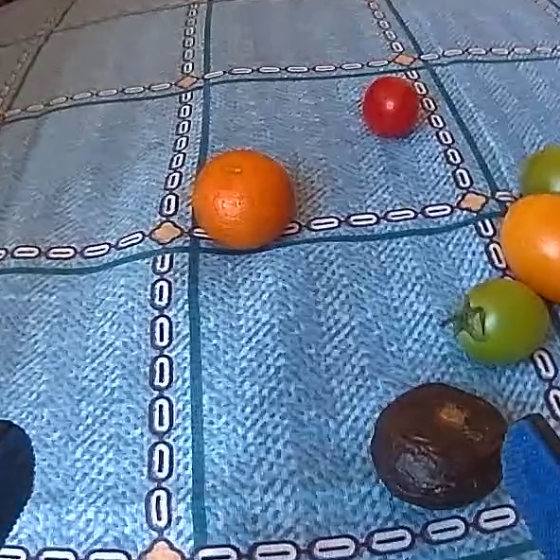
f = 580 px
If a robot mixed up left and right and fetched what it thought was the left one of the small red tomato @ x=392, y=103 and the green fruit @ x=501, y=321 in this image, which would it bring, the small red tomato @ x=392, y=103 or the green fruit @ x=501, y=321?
the green fruit
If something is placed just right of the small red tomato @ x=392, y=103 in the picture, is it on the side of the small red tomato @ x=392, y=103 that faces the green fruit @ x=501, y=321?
yes
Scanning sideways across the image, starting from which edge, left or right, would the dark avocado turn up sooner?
right
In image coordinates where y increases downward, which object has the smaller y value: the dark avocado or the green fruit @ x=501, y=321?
the green fruit
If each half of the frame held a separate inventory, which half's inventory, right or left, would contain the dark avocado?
right
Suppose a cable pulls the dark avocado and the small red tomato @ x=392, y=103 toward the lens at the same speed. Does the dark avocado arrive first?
yes
